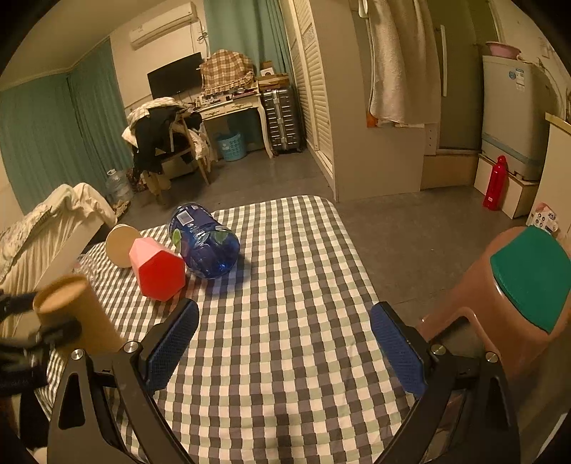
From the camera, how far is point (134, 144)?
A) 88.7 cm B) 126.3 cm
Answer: B
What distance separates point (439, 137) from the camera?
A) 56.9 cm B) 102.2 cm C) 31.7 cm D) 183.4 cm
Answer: B
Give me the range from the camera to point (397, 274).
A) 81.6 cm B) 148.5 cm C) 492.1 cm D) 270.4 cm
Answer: A
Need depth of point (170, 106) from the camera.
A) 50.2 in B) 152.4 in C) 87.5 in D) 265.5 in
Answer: A
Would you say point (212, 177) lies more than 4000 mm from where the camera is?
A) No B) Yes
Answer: A
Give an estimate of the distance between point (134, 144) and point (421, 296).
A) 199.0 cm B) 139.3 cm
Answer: A
